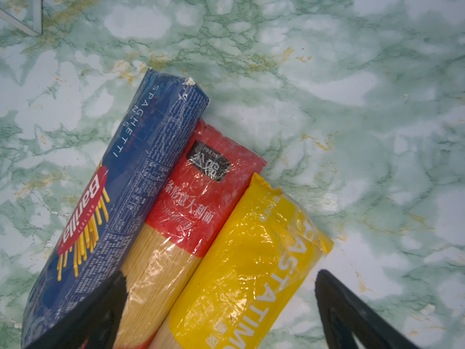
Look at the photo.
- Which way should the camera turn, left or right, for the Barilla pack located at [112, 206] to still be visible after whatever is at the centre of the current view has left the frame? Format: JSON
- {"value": "left"}
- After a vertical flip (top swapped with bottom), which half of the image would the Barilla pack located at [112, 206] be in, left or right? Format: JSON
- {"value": "left"}
